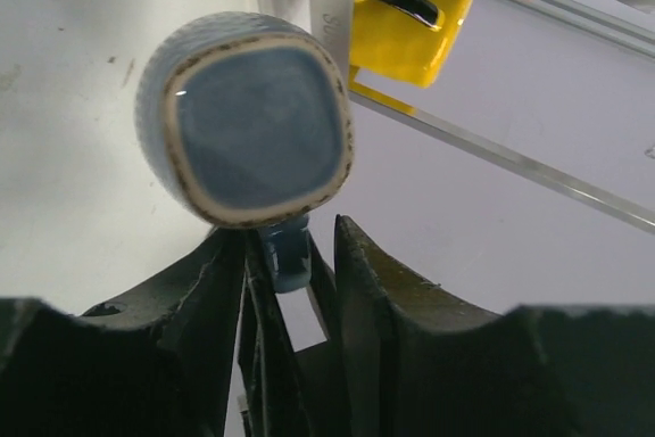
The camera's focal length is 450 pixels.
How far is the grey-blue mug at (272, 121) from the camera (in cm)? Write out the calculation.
Actual size ~ 4.3 cm
Edges: (191, 211), (330, 58)
Size in the image = sqrt((330 - 191)**2 + (211 - 58)**2) = 207 px
Depth = focal length * actual size / size in the image = 450 * 4.3 / 207 = 9.3 cm
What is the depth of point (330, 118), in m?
0.09
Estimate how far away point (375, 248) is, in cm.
11.0
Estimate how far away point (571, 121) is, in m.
0.70
